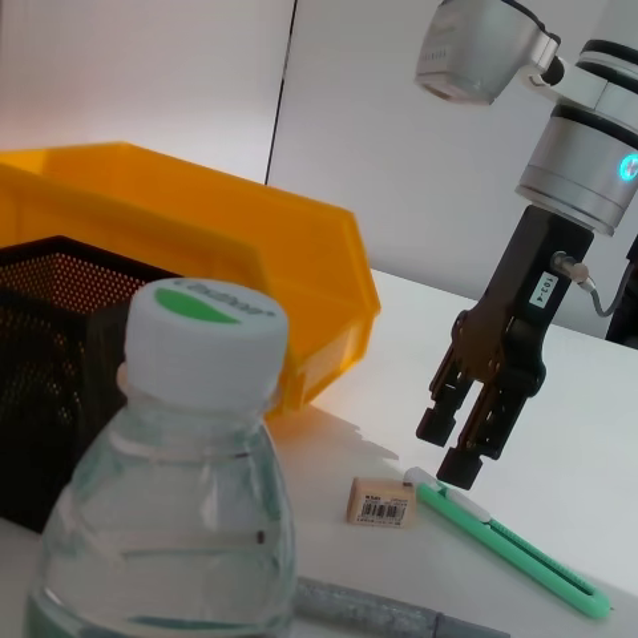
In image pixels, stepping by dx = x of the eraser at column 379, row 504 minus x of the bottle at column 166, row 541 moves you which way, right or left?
Right
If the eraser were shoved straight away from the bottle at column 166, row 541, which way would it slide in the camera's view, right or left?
Right
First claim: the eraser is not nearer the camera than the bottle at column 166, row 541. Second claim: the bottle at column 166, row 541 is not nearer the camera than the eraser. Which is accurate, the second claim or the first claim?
The first claim
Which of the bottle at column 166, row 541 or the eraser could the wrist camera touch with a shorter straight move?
The bottle
